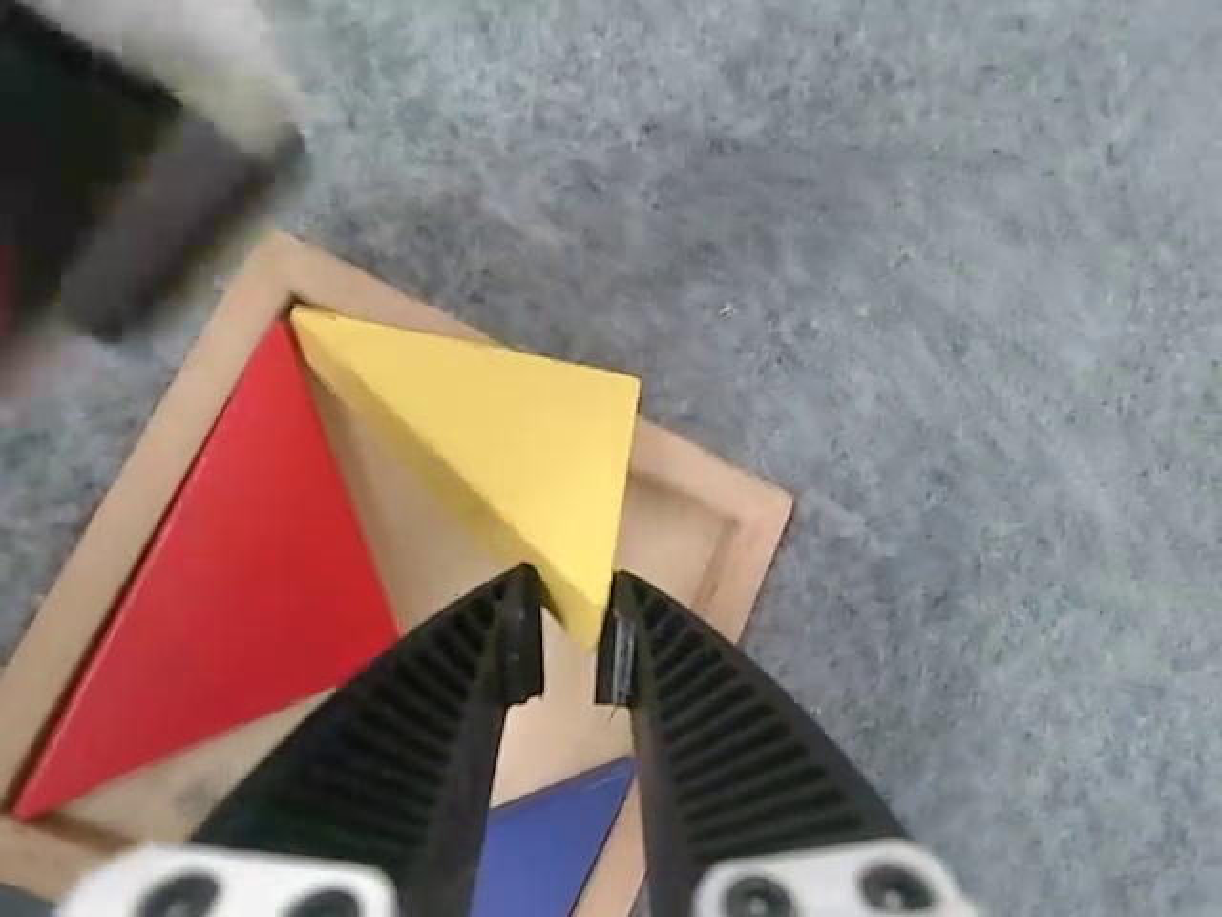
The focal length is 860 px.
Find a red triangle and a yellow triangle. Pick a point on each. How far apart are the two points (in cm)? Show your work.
Red triangle: at (230, 554), depth ≈ 15.6 cm
Yellow triangle: at (497, 430), depth ≈ 14.0 cm
Difference in the image plane ≈ 5.5 cm
Depth difference = 15.6 − 14.0 = 1.6 cm
Straight-line distance = √(difference in the image plane² + depth difference²) = √(5.5² + 1.6²) = 5.7 cm
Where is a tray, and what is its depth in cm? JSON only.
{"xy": [736, 526], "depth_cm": 18.5}
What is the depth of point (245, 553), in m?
0.16
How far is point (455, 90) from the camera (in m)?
0.18
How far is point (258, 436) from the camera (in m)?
0.16
